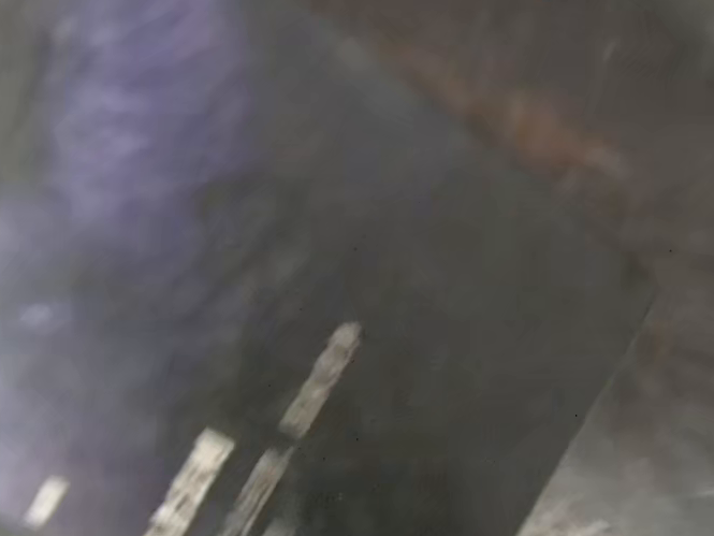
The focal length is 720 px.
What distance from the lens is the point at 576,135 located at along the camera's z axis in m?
0.181

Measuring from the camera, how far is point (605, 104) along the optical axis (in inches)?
7.08

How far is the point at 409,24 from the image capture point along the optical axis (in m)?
0.194

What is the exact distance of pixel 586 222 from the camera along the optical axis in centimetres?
17.9

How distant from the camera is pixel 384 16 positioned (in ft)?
0.642
